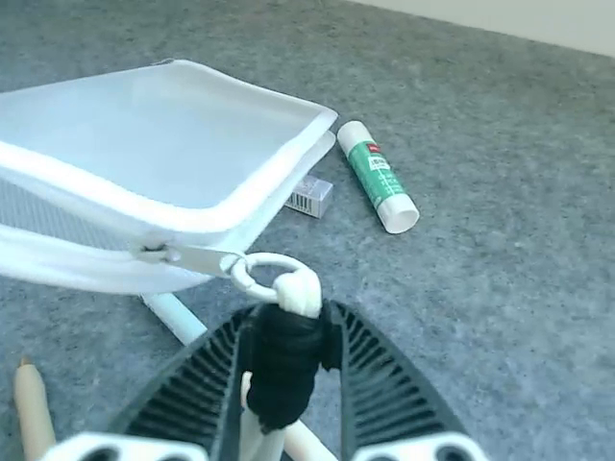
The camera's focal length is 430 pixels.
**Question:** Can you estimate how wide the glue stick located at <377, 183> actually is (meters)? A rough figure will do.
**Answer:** 0.02 m.

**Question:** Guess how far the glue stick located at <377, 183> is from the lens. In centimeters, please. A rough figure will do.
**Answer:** 25 cm.

